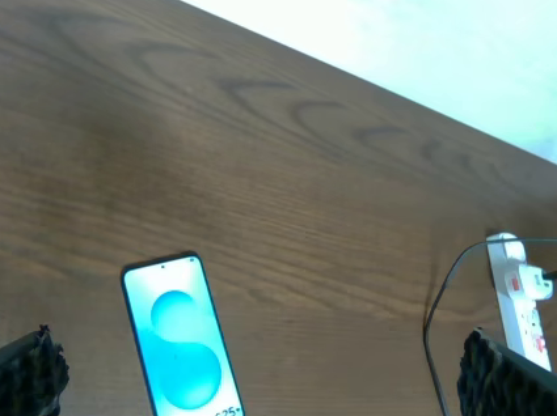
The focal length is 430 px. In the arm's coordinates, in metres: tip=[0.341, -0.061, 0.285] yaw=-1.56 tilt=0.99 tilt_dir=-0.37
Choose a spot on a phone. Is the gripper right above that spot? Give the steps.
Phone: pixel (186, 365)
Spot straight below the gripper: (77, 392)
Offset right in the image ≈ 0.083 m
Offset up in the image ≈ 0.023 m
Image right, in the arm's axes = (cos(yaw), sin(yaw)) = (cos(-1.56), sin(-1.56)) = (0.011, -1.000)
Image up, in the arm's axes = (-sin(yaw), cos(yaw)) = (1.000, 0.011)
Move = offset right × image right + offset up × image up = 0.083 × (0.011, -1.000) + 0.023 × (1.000, 0.011) = (0.024, -0.083) m
New position = tip + move = (0.341, -0.061) + (0.024, -0.083) = (0.365, -0.144) m
Length of the move = √(0.024² + (-0.083)²) = 0.086 m
Lined up (within 0.02 m)? 0.086 ≥ 0.02, so no
